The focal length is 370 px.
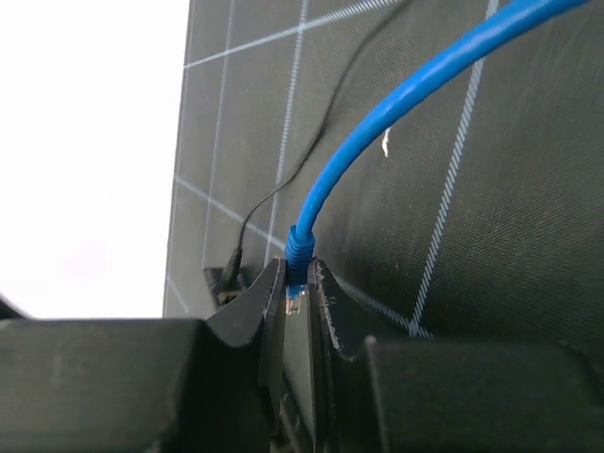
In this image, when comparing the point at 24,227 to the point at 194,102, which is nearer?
the point at 194,102

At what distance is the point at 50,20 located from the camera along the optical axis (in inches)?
13.28

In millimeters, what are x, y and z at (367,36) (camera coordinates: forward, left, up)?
(142, -25, 73)

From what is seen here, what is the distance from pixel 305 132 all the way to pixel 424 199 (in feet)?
0.26

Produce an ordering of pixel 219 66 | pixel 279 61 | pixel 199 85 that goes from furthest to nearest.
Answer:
pixel 199 85
pixel 219 66
pixel 279 61

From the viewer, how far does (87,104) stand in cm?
36.9

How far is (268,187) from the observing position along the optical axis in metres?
0.21

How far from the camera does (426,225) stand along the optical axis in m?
0.12

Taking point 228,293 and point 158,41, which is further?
point 158,41

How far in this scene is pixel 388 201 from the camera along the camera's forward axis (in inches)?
5.16

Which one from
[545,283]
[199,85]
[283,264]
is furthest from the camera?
[199,85]

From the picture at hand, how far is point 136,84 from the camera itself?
386 mm

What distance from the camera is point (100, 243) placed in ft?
1.34

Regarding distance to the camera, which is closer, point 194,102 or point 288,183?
point 288,183

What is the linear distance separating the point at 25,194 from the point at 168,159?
5.54 inches

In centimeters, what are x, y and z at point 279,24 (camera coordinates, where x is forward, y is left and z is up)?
(20.0, 1.3, 11.0)

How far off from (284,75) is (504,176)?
135 millimetres

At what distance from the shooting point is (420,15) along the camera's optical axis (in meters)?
0.12

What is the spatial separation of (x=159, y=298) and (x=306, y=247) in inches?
15.03

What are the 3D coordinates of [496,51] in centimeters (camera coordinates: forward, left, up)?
(10.0, -5.3, 4.8)

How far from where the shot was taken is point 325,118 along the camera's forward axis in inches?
6.46

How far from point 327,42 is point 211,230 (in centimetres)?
16.7

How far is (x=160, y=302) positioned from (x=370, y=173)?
1.301ft
